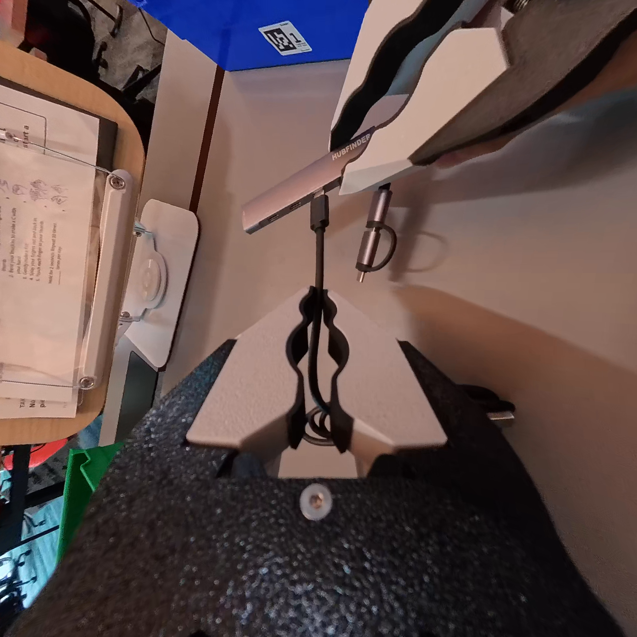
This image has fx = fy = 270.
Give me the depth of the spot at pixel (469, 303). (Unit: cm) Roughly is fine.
17 cm
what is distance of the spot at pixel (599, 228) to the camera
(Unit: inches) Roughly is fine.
6 in
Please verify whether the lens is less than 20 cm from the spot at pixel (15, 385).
No
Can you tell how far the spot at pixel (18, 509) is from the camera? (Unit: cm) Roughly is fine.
143 cm
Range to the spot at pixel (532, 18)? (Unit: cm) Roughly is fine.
7 cm
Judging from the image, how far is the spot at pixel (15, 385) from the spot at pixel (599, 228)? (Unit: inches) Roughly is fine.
18 in
